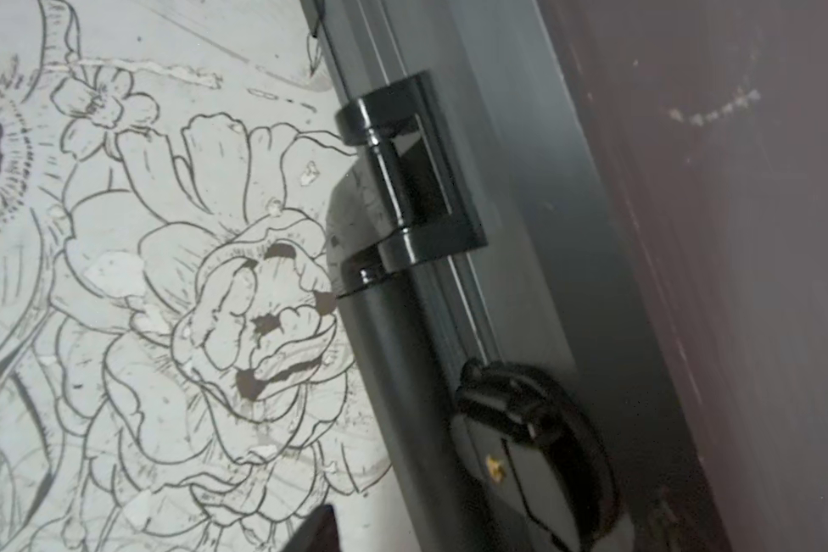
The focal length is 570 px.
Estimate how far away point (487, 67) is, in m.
0.104
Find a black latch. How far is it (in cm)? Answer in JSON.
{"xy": [523, 437], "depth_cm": 10.8}
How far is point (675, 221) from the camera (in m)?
0.107
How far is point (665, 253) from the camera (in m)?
0.105
